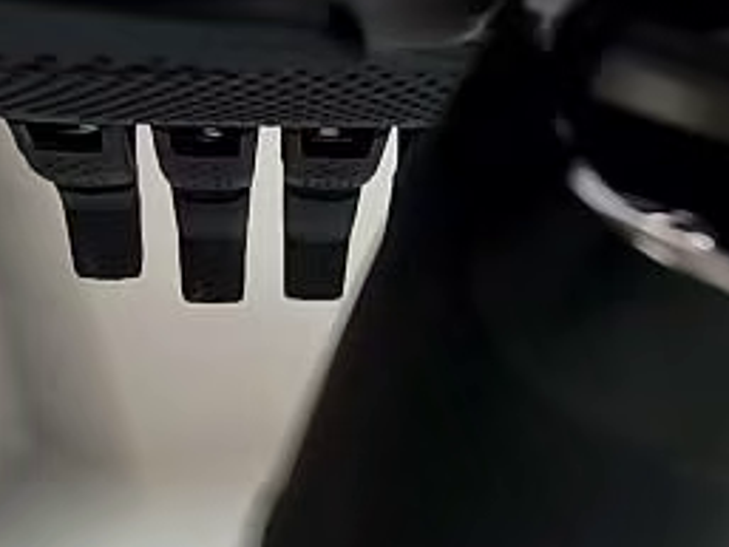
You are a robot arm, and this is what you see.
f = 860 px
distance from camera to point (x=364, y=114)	3.4 inches
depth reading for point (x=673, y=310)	2.6 inches
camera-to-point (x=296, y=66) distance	2.9 inches
